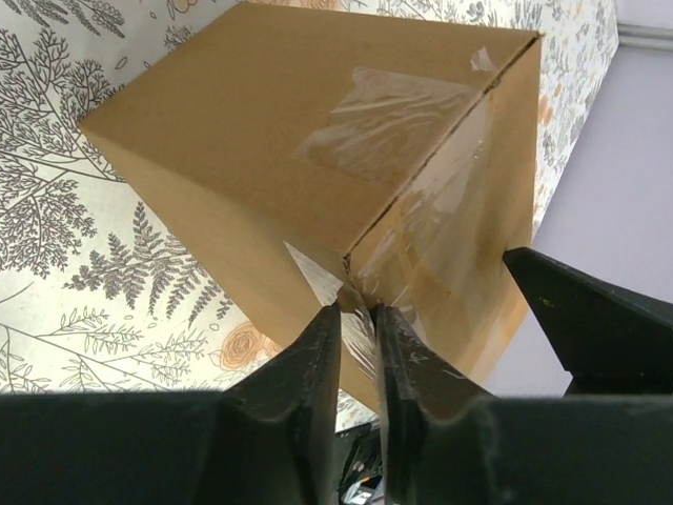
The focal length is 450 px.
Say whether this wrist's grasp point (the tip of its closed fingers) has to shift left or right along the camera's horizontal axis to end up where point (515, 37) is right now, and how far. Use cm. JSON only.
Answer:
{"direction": "right", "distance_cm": 5.2}

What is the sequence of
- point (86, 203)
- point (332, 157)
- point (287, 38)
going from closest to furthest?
point (332, 157)
point (287, 38)
point (86, 203)

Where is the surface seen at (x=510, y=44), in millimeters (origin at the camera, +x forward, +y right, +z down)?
(147, 58, -69)

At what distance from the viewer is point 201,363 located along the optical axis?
31.4 cm

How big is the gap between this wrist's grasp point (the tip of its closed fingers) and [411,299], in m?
0.020

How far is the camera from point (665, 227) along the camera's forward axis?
0.728 m

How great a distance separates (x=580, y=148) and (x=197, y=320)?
0.801 m

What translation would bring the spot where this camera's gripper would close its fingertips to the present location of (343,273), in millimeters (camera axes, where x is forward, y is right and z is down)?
(-23, -7, -15)

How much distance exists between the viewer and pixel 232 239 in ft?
0.579

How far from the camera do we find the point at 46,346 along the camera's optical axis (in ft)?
0.765

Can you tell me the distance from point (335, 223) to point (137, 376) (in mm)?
213

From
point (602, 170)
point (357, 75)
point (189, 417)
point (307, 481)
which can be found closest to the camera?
point (189, 417)

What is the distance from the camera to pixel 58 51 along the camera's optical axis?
0.630 ft

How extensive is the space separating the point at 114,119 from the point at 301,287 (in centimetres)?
11.1

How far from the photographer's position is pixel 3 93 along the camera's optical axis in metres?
0.185

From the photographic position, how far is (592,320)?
20.2cm

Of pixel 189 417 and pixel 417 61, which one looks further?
pixel 417 61

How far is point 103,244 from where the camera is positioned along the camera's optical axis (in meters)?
0.235

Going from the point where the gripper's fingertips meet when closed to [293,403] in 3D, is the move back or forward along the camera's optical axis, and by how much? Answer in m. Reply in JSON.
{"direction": "back", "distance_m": 0.081}

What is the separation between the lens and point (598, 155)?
2.636 feet

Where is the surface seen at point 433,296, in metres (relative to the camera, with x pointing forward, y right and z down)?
(0.170, 0.037, 0.017)

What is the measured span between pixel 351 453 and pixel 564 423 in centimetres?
57.0

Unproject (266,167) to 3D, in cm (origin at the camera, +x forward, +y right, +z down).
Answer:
(14.7, -2.2, -2.7)

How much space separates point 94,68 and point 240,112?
0.082 m

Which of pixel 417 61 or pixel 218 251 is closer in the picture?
pixel 417 61

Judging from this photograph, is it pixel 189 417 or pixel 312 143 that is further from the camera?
pixel 312 143
